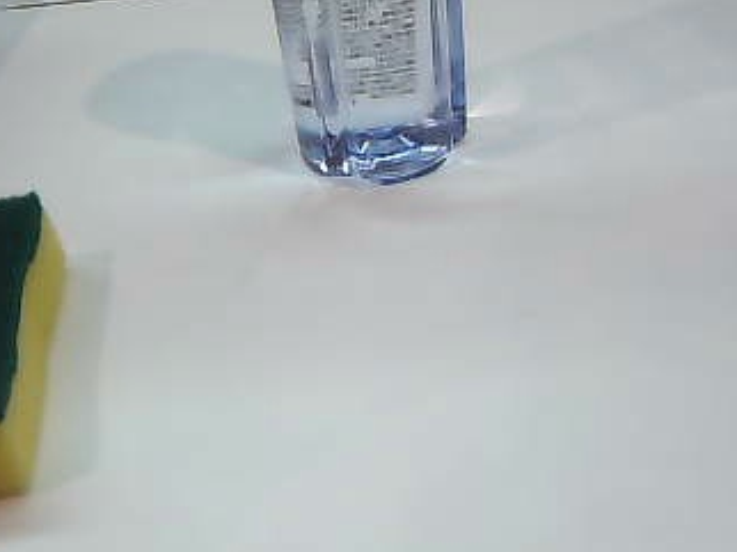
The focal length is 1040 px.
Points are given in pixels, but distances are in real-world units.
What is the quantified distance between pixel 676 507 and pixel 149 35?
0.343m

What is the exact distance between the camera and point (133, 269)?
343 millimetres

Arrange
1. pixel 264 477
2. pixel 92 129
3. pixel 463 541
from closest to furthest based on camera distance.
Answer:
pixel 463 541 → pixel 264 477 → pixel 92 129

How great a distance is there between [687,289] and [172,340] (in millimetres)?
151

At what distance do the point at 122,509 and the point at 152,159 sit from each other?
0.568 ft

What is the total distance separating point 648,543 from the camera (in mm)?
237

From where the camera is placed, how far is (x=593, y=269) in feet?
1.038

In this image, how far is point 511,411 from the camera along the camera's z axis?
27.4cm

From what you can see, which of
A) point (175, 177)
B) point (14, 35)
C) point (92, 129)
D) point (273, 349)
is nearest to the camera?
point (273, 349)

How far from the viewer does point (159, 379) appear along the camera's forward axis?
11.74 inches

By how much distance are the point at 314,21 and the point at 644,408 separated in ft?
0.516

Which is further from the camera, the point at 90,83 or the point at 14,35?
the point at 14,35

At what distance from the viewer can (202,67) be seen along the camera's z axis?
455 millimetres

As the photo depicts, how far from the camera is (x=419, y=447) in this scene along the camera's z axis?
0.875 ft

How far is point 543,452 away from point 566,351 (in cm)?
3.8

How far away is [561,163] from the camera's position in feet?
1.188

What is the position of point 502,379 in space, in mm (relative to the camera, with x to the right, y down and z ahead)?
(36, 28, 283)

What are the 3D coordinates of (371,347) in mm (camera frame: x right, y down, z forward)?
(1, 20, 299)

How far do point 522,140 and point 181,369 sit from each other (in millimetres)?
153

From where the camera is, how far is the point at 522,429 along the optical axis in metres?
0.268

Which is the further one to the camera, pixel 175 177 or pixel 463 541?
pixel 175 177

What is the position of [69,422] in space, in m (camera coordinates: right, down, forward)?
(-0.084, 0.041, 0.288)

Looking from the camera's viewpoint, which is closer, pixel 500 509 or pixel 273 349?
pixel 500 509
